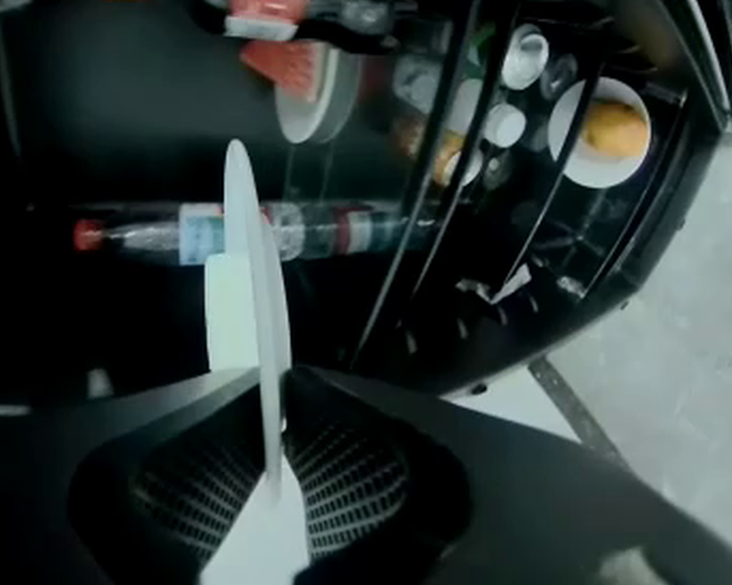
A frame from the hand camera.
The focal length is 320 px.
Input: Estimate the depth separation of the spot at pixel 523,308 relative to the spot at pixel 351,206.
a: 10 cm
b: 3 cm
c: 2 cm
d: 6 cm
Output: d
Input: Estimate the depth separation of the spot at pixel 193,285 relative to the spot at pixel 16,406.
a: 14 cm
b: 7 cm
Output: a
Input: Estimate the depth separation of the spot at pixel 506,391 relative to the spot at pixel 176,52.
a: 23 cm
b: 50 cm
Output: b
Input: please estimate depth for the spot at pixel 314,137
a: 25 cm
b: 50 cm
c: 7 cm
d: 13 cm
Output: a
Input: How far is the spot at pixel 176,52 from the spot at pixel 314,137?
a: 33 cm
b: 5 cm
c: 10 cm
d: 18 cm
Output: d
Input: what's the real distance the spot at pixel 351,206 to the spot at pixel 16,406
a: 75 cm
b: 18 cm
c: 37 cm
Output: c
